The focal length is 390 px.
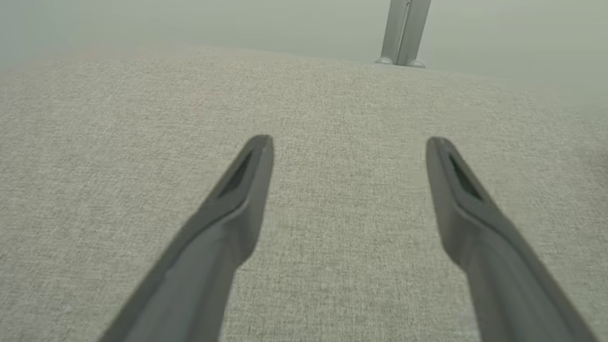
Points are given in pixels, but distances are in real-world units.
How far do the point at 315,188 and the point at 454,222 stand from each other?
0.17m

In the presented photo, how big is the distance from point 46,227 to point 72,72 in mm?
204

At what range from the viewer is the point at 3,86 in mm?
353

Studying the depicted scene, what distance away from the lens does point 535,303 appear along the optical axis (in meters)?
0.06

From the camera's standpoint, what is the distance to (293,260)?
213 millimetres

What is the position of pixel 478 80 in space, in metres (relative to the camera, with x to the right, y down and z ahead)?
(0.198, -0.102, 0.413)

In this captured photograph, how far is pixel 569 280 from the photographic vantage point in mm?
208

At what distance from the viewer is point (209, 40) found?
0.74m

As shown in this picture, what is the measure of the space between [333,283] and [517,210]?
135mm

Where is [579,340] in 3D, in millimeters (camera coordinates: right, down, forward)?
(40, 25, 55)

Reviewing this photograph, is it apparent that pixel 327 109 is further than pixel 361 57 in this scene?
No

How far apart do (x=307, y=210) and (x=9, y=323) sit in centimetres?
15.0

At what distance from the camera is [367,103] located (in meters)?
0.34

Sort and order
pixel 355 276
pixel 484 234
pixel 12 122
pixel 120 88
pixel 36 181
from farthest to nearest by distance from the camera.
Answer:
pixel 120 88 → pixel 12 122 → pixel 36 181 → pixel 355 276 → pixel 484 234

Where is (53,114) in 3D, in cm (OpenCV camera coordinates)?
(-19.4, -4.5, 30.9)

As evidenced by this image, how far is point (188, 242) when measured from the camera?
7.6cm

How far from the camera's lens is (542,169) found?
278 millimetres

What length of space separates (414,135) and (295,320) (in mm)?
176

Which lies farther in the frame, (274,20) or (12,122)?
(274,20)

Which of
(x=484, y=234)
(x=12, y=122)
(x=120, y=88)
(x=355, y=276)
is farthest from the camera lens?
(x=120, y=88)

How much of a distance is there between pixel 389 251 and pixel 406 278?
17 mm

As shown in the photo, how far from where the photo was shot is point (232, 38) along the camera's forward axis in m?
0.73

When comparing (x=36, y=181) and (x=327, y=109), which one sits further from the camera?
(x=327, y=109)
